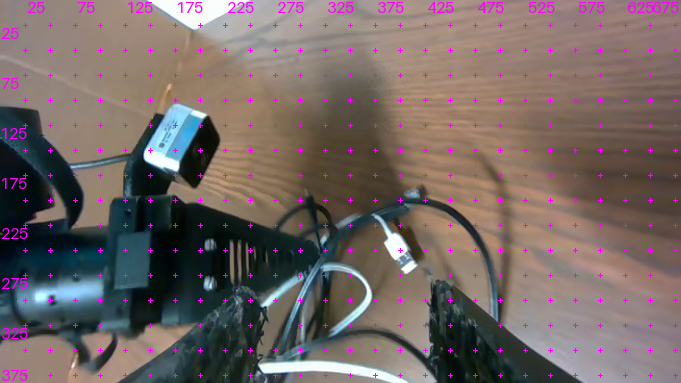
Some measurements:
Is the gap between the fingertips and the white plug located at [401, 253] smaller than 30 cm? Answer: yes
